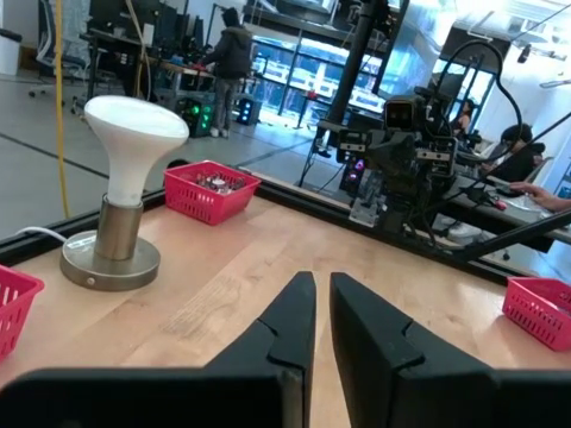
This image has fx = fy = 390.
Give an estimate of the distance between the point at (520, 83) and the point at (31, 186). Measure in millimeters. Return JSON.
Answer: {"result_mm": 4614}
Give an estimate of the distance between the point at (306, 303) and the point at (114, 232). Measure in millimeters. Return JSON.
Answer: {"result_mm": 348}
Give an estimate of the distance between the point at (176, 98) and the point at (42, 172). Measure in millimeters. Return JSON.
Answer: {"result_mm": 2229}
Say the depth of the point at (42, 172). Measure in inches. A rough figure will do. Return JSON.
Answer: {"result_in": 107}
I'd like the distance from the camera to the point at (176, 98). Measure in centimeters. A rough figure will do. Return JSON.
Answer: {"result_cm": 462}
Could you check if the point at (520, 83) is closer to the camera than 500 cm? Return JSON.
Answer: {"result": true}
